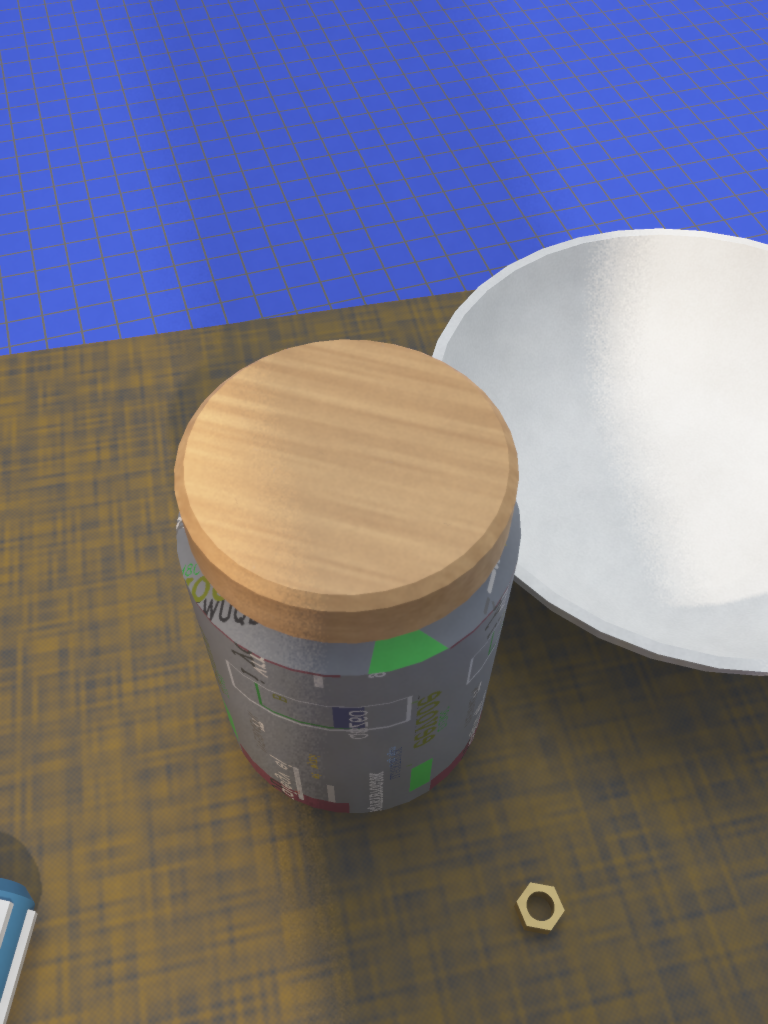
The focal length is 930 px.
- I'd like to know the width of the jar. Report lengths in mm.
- 62 millimeters.
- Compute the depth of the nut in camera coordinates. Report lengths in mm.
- 217 millimeters.
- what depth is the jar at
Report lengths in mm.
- 153 millimeters.
